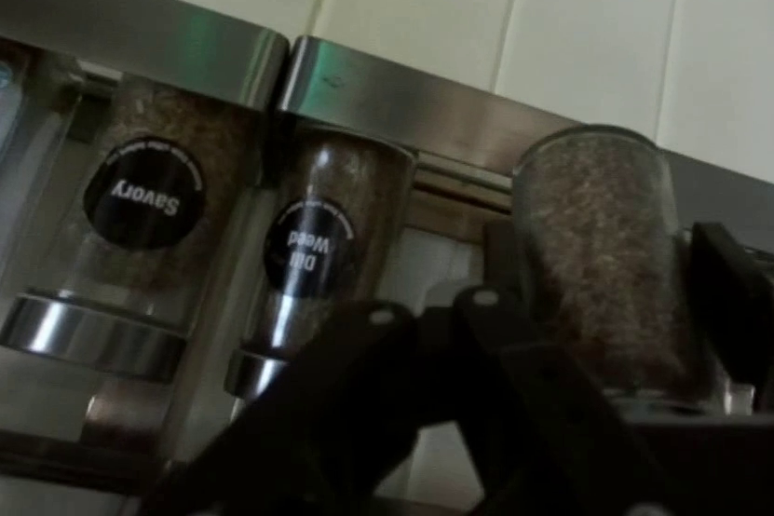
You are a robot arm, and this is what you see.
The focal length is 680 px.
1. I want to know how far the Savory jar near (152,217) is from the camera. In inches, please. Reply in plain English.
The camera sees the Savory jar near (152,217) at a depth of 7.1 inches.
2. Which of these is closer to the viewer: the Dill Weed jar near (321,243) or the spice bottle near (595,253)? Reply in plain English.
Comparing the Dill Weed jar near (321,243) and the spice bottle near (595,253), the smaller distance from the camera belongs to the spice bottle.
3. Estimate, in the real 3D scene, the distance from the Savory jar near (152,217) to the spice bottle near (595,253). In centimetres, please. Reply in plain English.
Going straight from the Savory jar near (152,217) to the spice bottle near (595,253) covers 11.6 centimetres.
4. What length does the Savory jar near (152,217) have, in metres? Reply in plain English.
The longest side of the Savory jar near (152,217) is approximately 0.076 metres.
